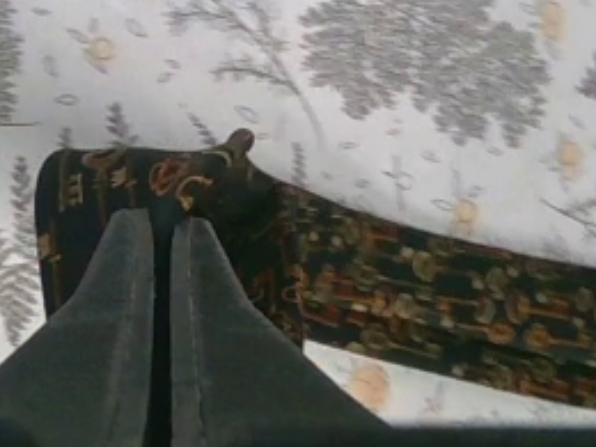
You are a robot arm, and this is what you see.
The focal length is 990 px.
- Is pixel 406,267 in excess of 8 inches from the lens?
- yes
- How far away from the viewer does pixel 28,230 sit (inches)? No need to be exact.
- 12 inches
- Tell me how far into the scene pixel 207,280 sits, measured from the camera. Use inches. No need to be exact.
- 5 inches
- How far would I have to move to get from pixel 551,166 to pixel 207,280 in a straight line (inches)? No need to be exact.
- 13 inches
- How far into the scene is pixel 365,225, counting from the camera (inches)? No need to be exact.
- 15 inches
- How far is pixel 374,99 located from pixel 468,60 (inches)? No need to be exact.
- 2 inches
- Determine whether pixel 374,99 is positioned at a distance of less than 30 inches from the camera.
- yes
- Check whether the distance from the camera to pixel 468,60 is below 8 inches.
- no
